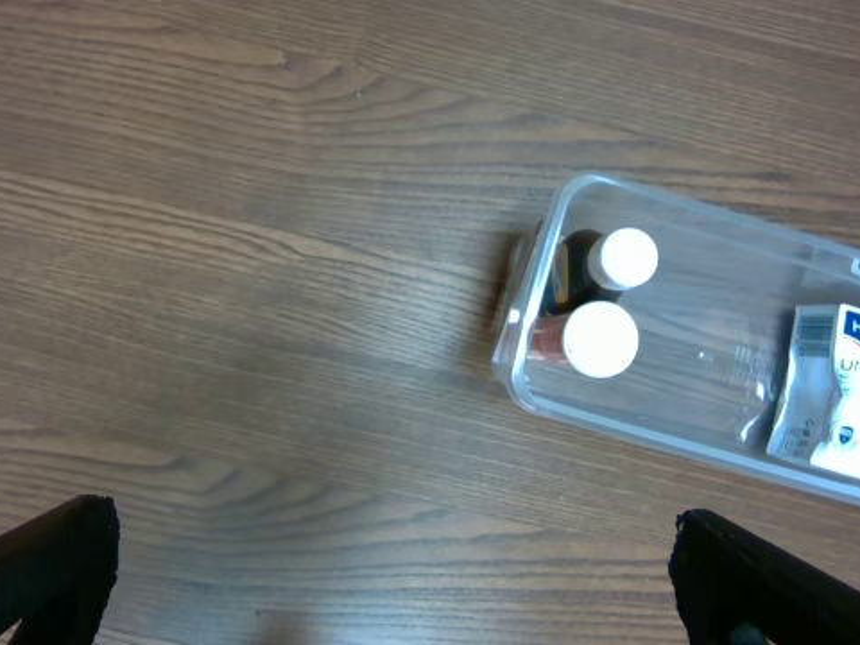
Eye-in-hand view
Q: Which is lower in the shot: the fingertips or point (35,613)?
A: point (35,613)
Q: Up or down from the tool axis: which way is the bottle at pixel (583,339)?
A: down
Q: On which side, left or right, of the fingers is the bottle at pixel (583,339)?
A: right
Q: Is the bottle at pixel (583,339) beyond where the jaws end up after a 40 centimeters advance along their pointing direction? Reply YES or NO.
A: NO
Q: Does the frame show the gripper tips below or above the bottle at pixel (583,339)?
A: below
